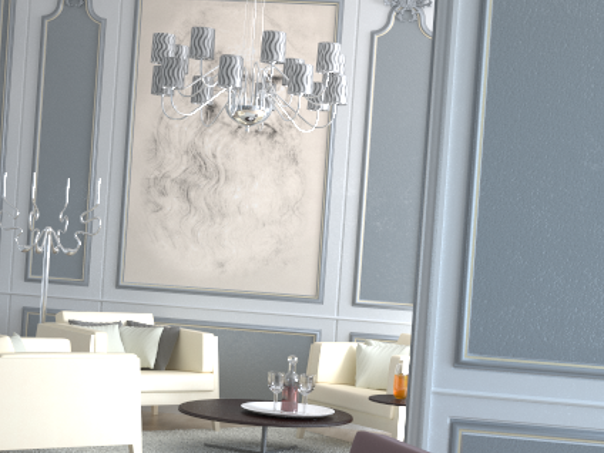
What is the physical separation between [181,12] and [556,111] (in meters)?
4.33

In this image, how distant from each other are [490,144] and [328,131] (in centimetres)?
379

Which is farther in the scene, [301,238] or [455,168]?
[301,238]

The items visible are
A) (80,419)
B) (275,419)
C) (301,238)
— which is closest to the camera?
(80,419)

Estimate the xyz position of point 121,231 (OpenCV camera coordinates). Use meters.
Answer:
(-1.11, 0.03, 7.80)

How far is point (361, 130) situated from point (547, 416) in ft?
13.0

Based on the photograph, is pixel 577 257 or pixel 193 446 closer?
pixel 577 257

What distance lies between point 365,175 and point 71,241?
1868 millimetres

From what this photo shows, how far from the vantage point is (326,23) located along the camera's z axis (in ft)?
25.1

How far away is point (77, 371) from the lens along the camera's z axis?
5355 mm

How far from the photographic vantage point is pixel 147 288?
25.5 feet

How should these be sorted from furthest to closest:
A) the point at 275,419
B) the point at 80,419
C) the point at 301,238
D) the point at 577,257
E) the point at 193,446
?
the point at 301,238 → the point at 193,446 → the point at 275,419 → the point at 80,419 → the point at 577,257

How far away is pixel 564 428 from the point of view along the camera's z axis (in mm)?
3820

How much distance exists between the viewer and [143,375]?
6.78m

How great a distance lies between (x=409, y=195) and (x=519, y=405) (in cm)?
378

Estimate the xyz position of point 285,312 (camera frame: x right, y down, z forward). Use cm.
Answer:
(-10, 52, 764)

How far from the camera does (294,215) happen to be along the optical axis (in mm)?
7648

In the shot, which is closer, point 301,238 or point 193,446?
point 193,446

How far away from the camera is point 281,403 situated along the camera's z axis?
628cm

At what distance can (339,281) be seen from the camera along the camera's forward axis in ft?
24.9

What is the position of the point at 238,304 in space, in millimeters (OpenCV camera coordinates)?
(-385, 473, 7687)

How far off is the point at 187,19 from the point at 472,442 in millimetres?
4542

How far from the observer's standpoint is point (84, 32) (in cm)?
788
